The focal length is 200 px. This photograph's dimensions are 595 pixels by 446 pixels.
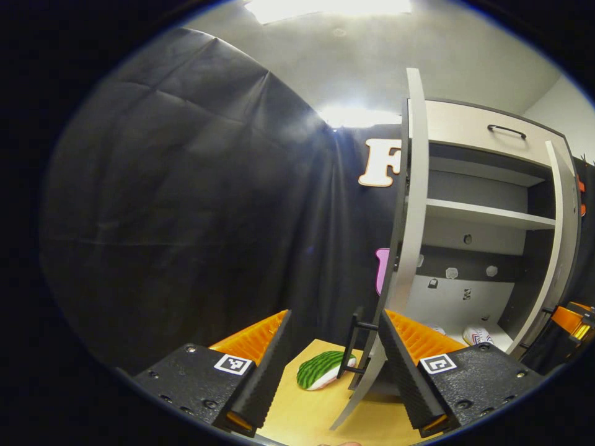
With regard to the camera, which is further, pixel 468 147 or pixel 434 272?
pixel 434 272

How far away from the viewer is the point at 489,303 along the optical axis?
37.8cm

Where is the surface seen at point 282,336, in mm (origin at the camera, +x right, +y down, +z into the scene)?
(-13, 80, 106)

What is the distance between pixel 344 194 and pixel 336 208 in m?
0.086

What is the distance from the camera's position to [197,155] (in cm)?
42.2

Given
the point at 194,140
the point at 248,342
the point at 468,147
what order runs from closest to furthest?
the point at 248,342, the point at 468,147, the point at 194,140

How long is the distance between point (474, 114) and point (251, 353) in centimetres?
62.2

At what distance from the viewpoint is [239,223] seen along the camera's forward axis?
58.2 centimetres

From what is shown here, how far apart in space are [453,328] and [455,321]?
0.102ft

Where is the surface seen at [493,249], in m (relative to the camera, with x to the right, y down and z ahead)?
(0.616, 0.102, 0.396)

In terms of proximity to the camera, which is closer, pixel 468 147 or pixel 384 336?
pixel 384 336

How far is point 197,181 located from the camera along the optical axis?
1.452 feet

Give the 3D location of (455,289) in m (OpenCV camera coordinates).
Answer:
(0.495, 0.252, 0.453)

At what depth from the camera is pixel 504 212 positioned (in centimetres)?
25.4

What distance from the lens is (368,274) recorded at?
879 millimetres

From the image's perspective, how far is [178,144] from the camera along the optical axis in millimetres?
369

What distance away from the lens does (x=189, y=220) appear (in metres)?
0.445

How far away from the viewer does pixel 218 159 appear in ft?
1.564

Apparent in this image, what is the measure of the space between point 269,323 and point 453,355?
114mm

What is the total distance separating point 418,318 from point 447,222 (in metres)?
0.384

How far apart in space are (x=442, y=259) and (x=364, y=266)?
0.438m

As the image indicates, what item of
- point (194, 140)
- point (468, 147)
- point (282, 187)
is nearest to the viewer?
point (468, 147)
